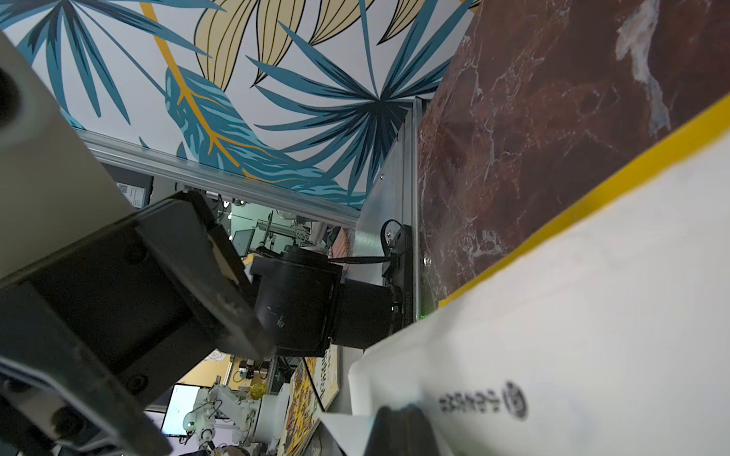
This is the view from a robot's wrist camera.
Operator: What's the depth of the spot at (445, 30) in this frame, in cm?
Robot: 44.1
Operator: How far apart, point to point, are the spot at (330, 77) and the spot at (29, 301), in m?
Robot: 0.455
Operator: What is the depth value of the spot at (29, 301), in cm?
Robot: 12.1
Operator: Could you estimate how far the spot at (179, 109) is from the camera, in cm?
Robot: 59.0
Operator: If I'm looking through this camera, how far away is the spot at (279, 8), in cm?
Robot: 44.5
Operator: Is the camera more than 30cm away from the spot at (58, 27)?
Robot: Yes.
